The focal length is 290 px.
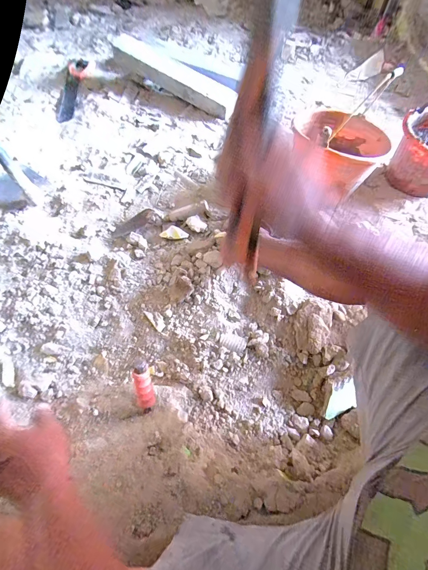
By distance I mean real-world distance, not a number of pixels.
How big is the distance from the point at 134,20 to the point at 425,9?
59.48 inches

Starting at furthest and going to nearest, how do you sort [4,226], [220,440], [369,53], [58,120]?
[369,53], [58,120], [4,226], [220,440]

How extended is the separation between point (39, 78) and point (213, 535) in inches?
73.86

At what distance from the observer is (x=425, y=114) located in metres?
0.950

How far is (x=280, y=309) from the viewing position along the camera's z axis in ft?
2.532

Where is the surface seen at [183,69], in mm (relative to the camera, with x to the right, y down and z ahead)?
(-132, -922, 1251)

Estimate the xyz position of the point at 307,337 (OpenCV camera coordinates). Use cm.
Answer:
(23.0, 12.8, 71.8)

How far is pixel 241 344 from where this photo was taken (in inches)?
29.42

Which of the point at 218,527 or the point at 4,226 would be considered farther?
the point at 4,226

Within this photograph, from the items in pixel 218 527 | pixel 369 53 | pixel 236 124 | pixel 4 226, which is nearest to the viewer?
pixel 236 124

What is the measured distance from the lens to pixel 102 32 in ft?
5.415

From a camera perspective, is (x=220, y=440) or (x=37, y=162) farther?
(x=37, y=162)

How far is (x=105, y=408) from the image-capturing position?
61.2 centimetres

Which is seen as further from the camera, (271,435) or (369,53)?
(369,53)

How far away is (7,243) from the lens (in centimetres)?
88.3

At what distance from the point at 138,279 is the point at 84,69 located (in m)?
1.282

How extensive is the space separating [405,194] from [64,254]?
1.163m

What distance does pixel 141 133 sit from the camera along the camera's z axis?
1192 mm

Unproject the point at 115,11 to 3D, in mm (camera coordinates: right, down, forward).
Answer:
(-597, -1653, 1770)

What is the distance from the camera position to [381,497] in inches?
11.29

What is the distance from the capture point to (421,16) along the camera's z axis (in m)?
1.474

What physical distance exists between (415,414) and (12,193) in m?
1.224

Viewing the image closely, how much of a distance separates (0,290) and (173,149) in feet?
2.503
